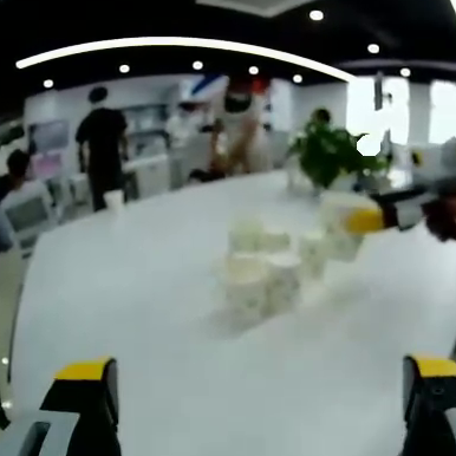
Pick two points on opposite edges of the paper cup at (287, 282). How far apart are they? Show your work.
Real size ≈ 4.7 cm
Edges: (268, 282), (299, 282)
Apparent size = 299 − 268 = 31 px
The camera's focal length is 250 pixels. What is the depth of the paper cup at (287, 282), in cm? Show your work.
Depth = focal length × real size / apparent size = 250 × 4.7 / 31 = 37.9 cm
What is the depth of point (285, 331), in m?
0.349
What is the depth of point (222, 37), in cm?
343.6
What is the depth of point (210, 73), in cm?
522.0
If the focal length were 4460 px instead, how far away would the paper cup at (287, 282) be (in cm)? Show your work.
Depth = focal length × real size / apparent size = 4460 × 4.7 / 31 = 676.2 cm
